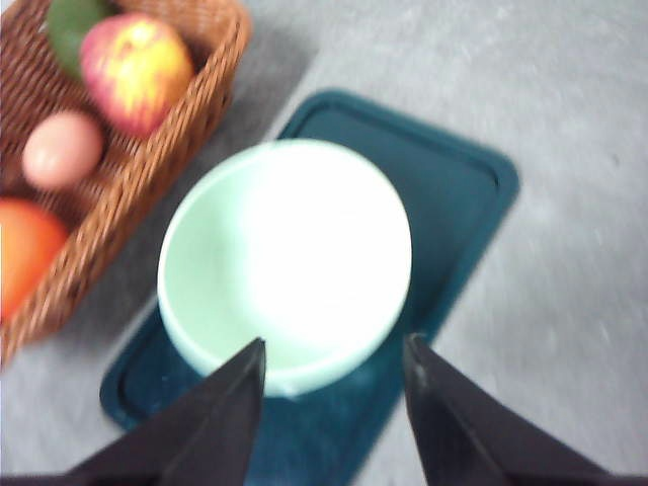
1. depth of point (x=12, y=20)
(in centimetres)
approx. 33.6 centimeters
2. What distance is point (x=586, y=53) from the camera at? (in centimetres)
approx. 31.1 centimeters
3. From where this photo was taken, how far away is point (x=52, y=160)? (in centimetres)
approx. 31.0 centimeters
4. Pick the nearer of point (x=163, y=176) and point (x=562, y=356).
point (x=562, y=356)
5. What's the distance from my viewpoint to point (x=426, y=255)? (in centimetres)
approx. 28.0 centimeters
